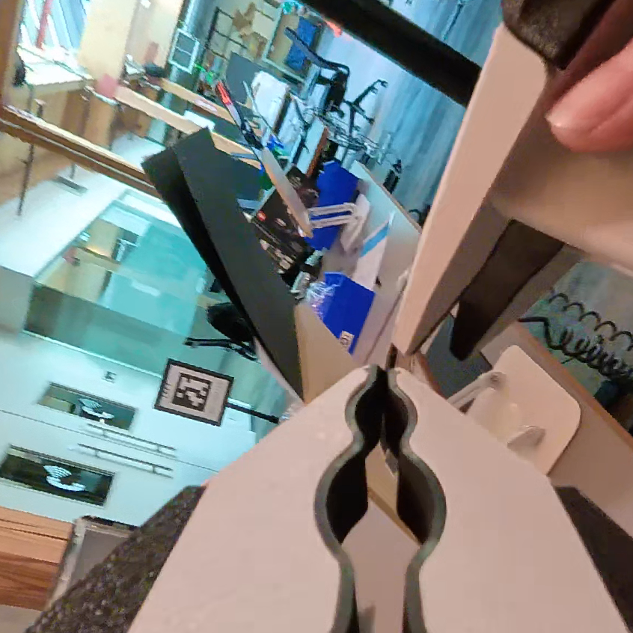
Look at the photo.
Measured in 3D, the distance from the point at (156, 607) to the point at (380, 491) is 513 mm.
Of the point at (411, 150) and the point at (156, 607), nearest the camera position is the point at (156, 607).
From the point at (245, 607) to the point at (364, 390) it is 57 mm.
